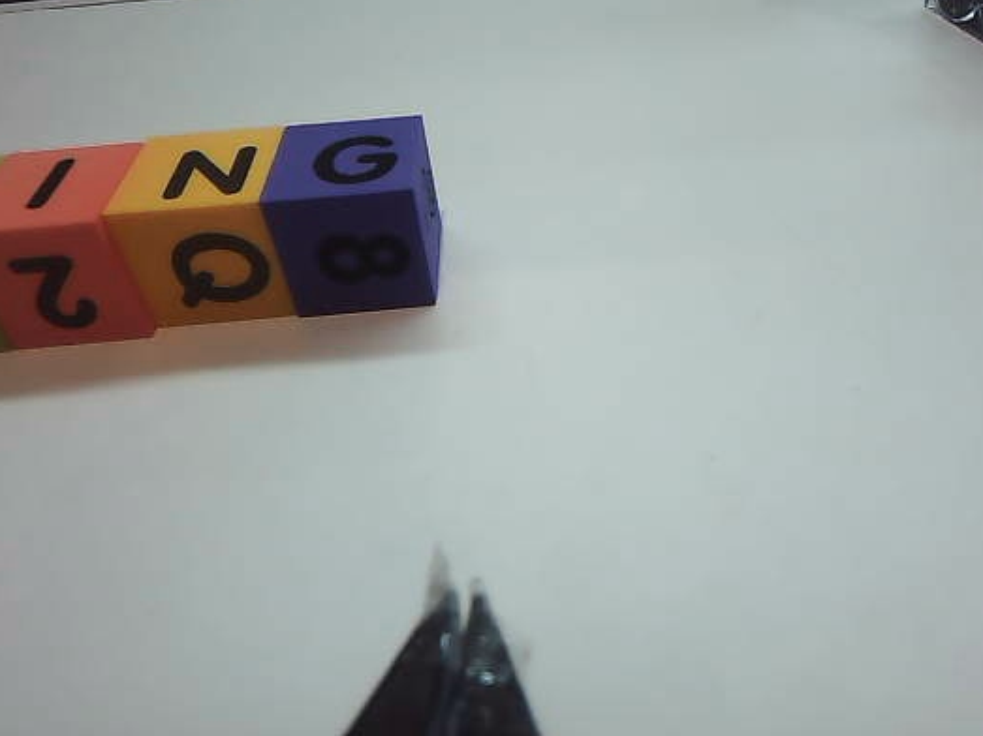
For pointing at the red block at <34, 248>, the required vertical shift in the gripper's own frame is down.
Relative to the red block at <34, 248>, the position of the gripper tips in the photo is lower.
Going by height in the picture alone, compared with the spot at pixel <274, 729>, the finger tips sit higher.
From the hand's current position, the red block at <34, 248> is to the left.
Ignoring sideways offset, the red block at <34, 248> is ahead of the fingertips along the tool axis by 18.9 cm.
